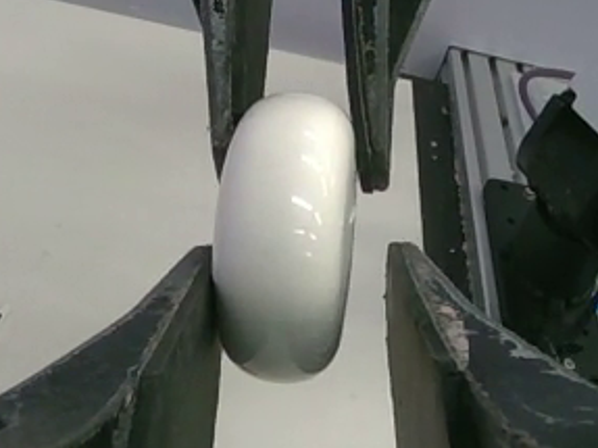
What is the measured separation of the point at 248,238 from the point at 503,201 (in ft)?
1.791

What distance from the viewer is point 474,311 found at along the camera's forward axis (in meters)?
0.112

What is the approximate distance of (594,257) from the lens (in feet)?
1.780

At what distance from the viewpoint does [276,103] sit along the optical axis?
137mm

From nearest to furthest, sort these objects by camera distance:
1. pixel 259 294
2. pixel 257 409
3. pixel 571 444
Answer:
pixel 571 444, pixel 259 294, pixel 257 409

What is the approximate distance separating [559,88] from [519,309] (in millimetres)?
336

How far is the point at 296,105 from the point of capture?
0.136 m

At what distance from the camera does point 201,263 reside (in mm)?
132

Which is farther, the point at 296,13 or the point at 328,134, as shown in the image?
the point at 296,13

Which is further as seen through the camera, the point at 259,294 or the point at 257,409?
the point at 257,409

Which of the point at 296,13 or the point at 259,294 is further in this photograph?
the point at 296,13

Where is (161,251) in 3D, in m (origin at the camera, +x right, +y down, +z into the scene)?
(-0.090, 0.017, 0.542)

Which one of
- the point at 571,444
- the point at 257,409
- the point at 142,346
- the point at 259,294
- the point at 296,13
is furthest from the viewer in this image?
the point at 296,13

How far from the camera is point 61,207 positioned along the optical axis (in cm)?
55.0

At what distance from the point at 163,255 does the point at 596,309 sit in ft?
1.016

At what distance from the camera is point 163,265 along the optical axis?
53.4 cm

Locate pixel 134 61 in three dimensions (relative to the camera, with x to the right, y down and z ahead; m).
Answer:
(-0.140, -0.139, 0.687)

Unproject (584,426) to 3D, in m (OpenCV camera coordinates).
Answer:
(0.025, 0.017, 0.071)

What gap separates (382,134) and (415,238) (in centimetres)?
46.9

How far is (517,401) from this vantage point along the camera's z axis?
81 millimetres

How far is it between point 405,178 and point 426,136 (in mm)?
73

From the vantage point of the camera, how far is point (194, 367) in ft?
0.378

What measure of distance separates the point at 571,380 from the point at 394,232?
1.712 ft
